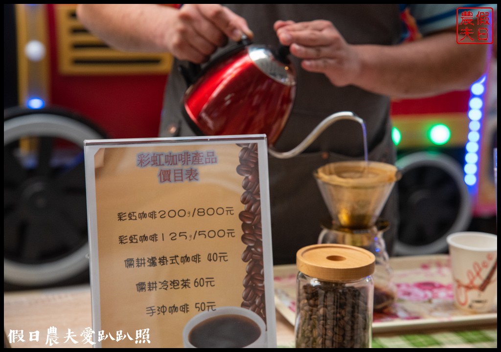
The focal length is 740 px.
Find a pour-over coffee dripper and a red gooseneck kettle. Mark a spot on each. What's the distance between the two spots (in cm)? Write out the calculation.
Pour-over coffee dripper: pixel (360, 214), depth ≈ 100.5 cm
Red gooseneck kettle: pixel (247, 96), depth ≈ 105.1 cm
Difference in the image plane ≈ 22.7 cm
Depth difference = 105.1 - 100.5 = 4.6 cm
Distance = sqrt(difference in the image plane^2 + depth difference^2) = sqrt(22.7^2 + 4.6^2) = 23.2 cm
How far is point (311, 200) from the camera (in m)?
1.359
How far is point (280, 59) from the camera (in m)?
1.071
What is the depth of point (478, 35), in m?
1.217
